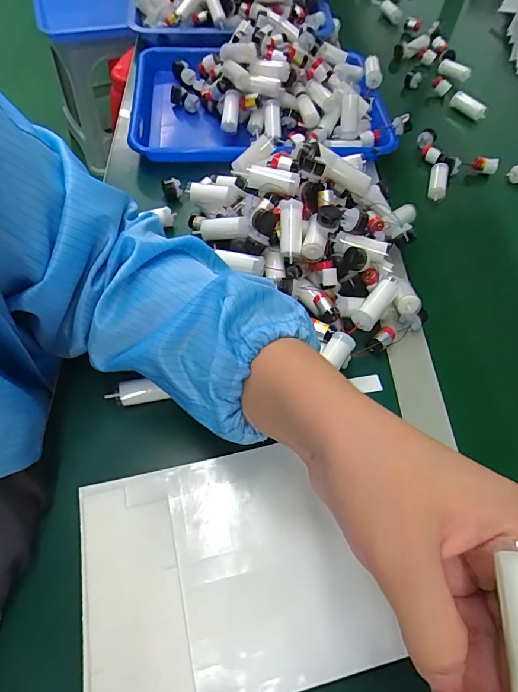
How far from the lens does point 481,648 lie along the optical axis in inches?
7.11

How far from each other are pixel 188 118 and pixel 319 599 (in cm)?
57.3

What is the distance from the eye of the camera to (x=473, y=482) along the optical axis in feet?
0.558

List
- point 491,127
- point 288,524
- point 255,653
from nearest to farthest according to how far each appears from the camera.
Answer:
point 255,653, point 288,524, point 491,127

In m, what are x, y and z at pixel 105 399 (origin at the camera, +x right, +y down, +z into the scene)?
(-0.125, 0.043, 0.332)

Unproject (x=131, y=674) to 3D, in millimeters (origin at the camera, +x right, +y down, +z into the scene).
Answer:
(-78, 199, 248)

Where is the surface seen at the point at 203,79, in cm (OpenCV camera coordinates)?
(-7.7, -36.9, 56.8)

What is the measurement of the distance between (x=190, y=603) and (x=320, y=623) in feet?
0.280

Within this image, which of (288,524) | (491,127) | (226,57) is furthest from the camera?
(491,127)

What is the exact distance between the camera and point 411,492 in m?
0.165

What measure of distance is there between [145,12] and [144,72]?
0.487ft

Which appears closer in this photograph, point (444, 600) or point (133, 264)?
point (444, 600)

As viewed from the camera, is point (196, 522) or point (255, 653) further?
point (196, 522)

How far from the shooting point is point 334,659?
0.831 feet

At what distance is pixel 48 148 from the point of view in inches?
9.76

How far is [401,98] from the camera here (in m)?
0.676

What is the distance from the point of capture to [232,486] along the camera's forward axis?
310 mm

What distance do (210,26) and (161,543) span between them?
2.422 ft

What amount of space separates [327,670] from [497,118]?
0.999 metres

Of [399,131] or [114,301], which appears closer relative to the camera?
[114,301]

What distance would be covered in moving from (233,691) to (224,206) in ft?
1.322

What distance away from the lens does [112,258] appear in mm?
277

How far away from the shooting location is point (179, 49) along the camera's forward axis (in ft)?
1.982
